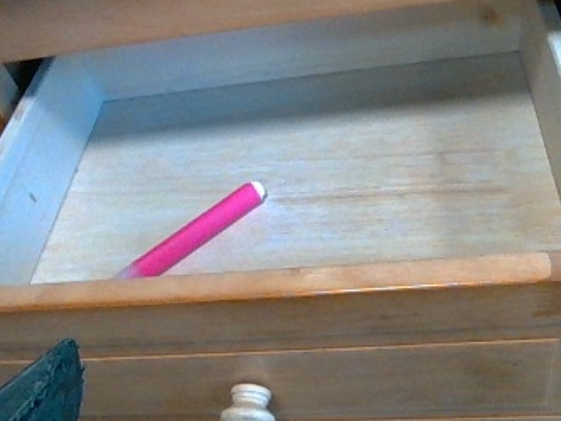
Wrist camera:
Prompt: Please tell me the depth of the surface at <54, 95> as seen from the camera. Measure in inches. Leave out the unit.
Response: 18.9

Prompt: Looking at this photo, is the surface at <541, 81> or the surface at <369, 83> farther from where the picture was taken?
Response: surface at <369, 83>

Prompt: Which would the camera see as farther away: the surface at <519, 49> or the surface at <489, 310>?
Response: surface at <519, 49>

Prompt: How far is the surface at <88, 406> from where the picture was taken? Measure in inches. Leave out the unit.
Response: 13.4

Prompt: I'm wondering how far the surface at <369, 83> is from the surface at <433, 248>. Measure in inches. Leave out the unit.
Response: 6.6

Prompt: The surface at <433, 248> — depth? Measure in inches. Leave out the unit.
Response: 15.2

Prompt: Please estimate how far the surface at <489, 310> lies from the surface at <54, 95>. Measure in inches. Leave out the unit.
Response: 13.9

